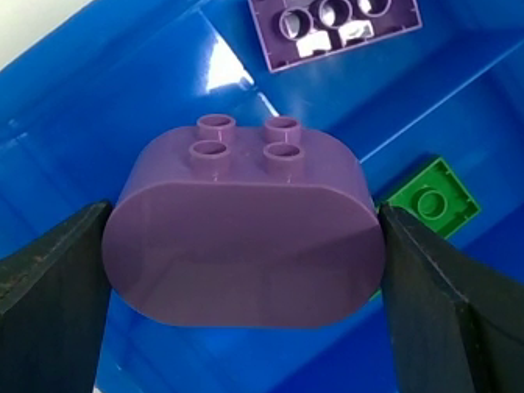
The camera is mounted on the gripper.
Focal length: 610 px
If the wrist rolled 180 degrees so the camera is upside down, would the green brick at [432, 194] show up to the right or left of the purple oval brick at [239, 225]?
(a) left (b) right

a

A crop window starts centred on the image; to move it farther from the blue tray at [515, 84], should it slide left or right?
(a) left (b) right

a

